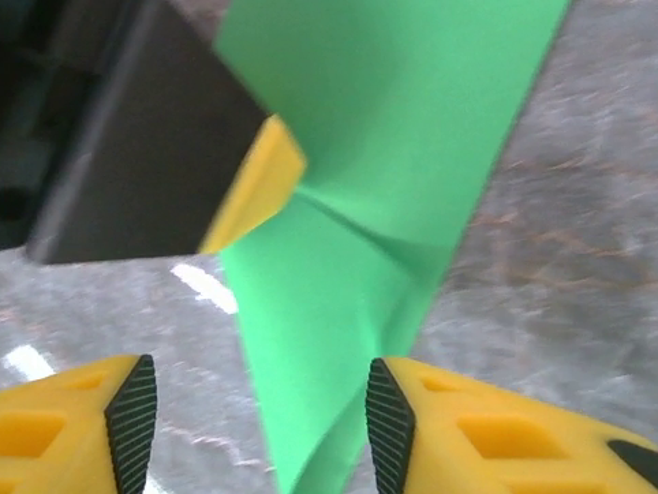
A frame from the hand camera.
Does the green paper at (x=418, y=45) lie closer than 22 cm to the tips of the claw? Yes.
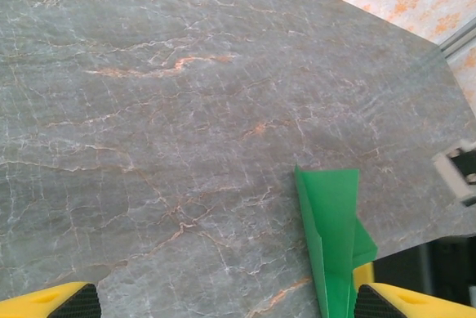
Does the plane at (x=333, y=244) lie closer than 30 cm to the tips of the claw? Yes.
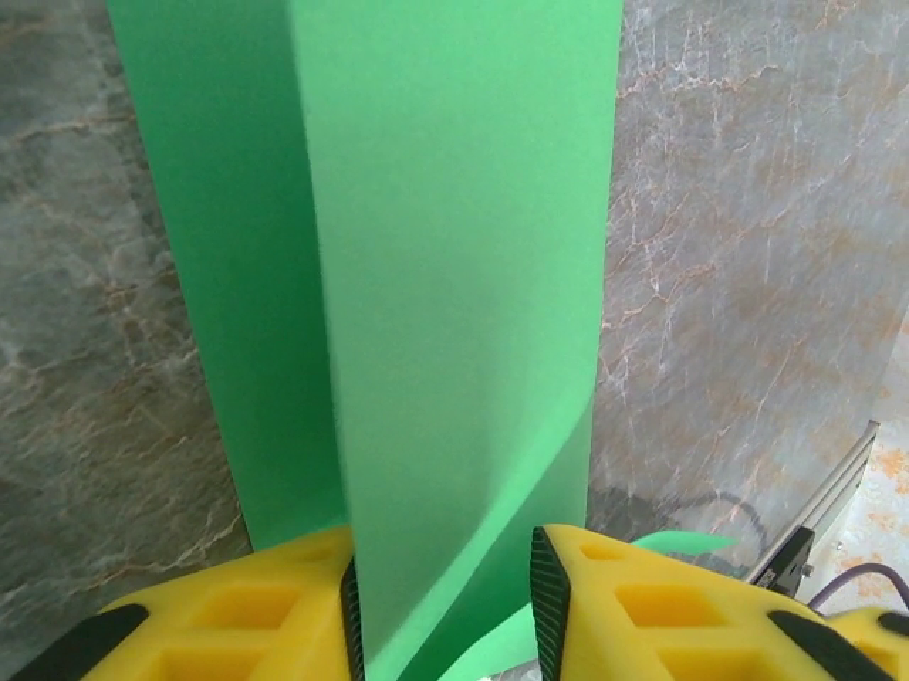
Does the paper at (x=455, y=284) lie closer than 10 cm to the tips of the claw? Yes.
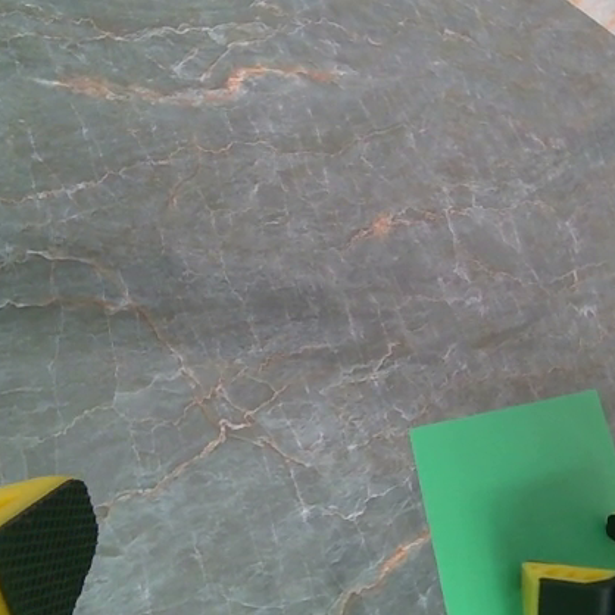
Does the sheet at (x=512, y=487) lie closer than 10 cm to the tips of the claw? No.
